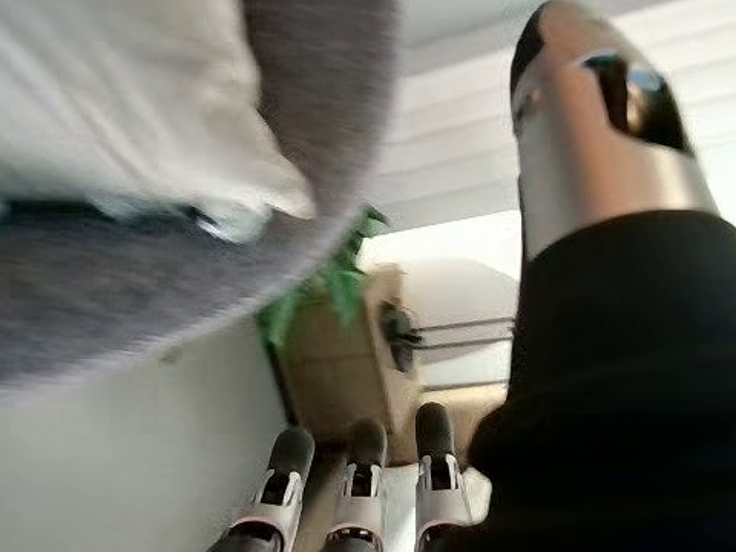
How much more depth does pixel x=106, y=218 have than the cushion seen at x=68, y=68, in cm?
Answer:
4.9cm
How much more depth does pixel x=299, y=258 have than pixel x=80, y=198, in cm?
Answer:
9.4cm
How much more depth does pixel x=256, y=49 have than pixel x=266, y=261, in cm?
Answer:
8.8cm
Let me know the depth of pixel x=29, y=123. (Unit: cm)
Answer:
24.8cm
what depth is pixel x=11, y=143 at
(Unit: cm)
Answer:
25.1cm
